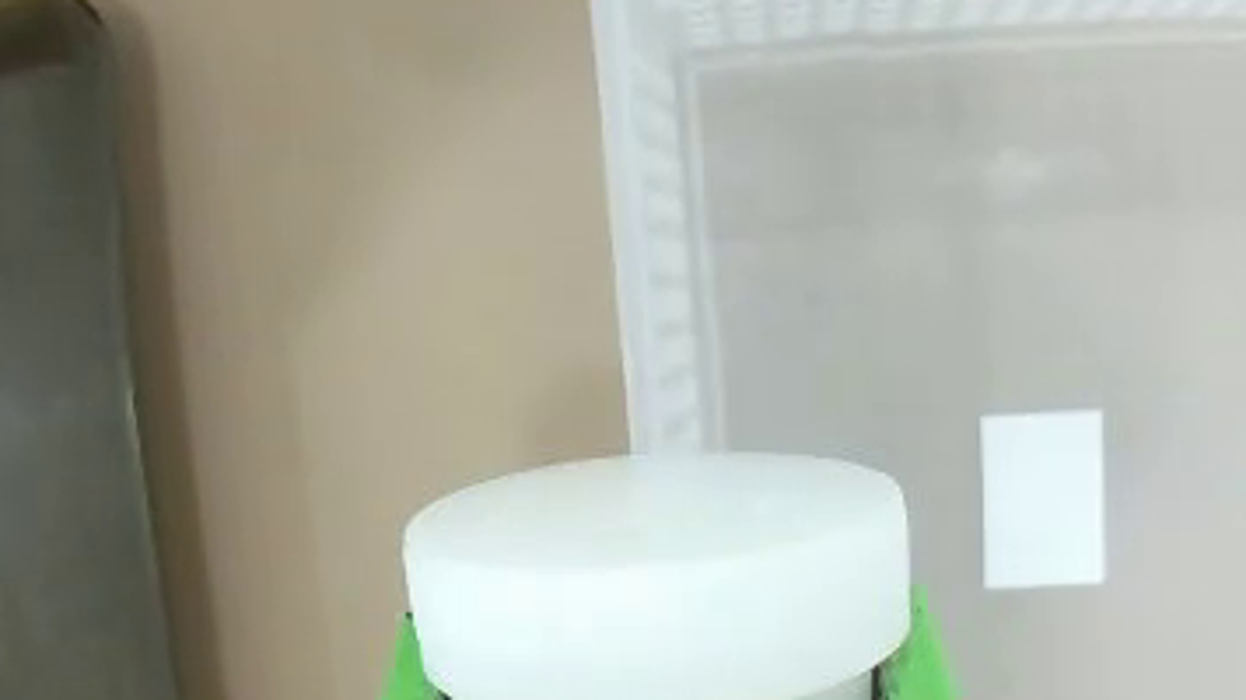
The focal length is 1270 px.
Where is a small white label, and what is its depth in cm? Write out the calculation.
Position in the image: (1044, 498)
Edge pixels: (1043, 414), (1043, 586)
Apparent size = 586 - 414 = 172 px
Physical size ~ 5.1 cm
Distance from the camera = focal length * physical size / apparent size = 1270 * 5.1 / 172 = 37.7 cm
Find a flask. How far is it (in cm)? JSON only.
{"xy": [649, 607], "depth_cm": 11.7}
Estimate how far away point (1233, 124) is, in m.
0.341
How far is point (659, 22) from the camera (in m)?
0.305
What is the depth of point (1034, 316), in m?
0.352
